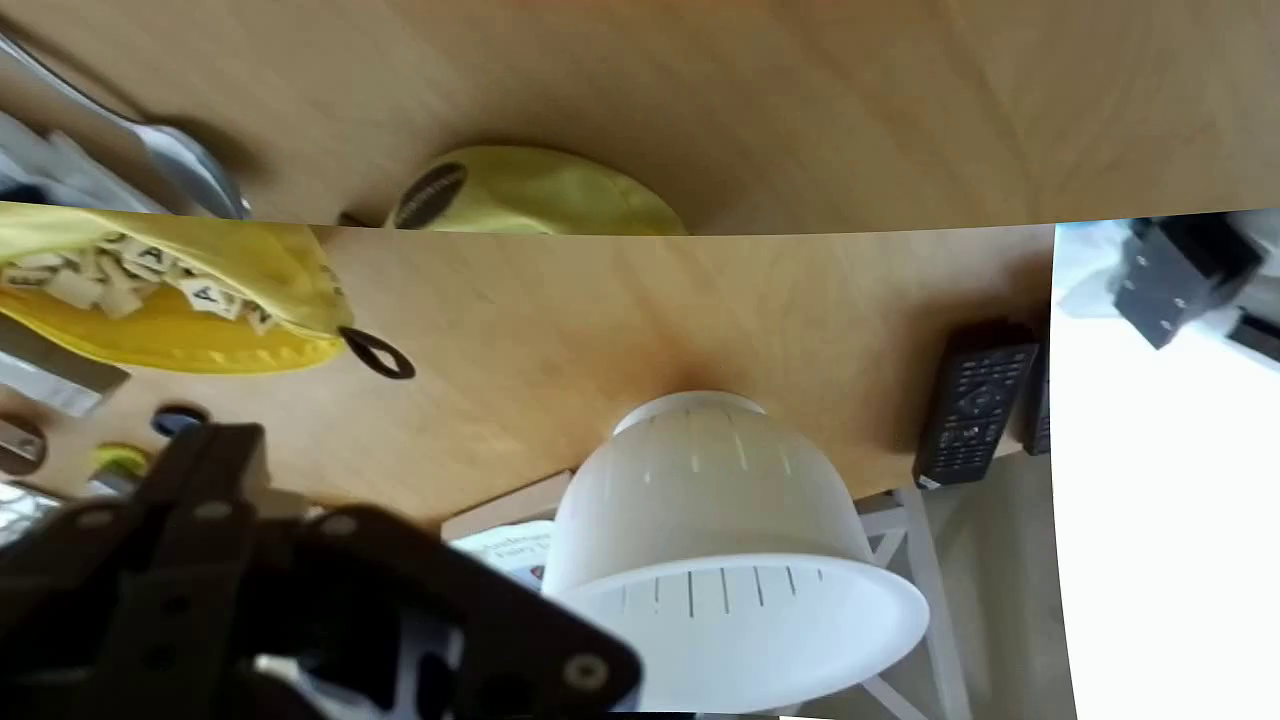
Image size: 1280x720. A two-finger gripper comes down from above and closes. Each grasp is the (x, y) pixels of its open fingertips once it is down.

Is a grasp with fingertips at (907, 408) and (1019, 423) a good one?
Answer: Yes

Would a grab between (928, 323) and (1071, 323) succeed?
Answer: No

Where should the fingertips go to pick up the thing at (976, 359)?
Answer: [[910, 409], [1019, 413]]

